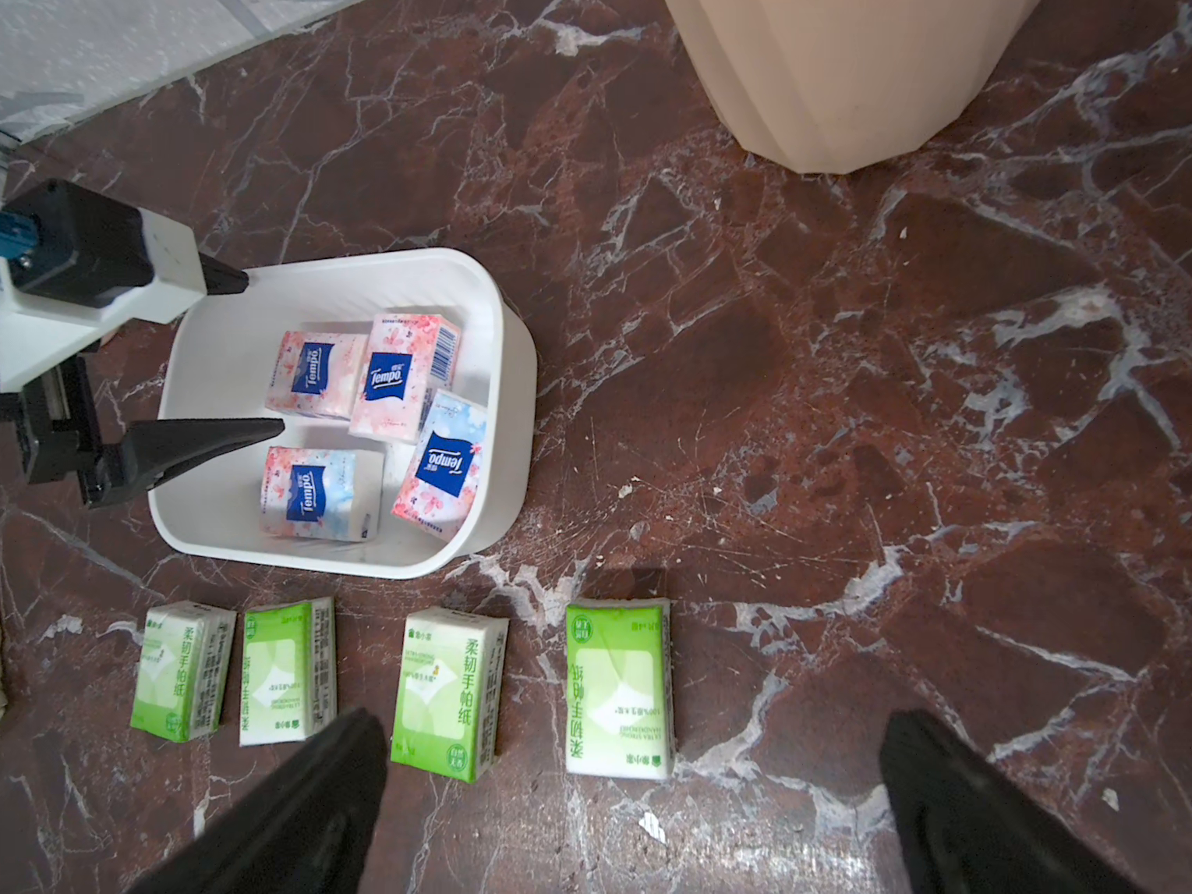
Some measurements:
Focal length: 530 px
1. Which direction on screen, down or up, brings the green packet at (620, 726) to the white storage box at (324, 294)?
up
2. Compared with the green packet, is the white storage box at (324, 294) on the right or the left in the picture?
left
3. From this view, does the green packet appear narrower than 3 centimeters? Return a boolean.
false
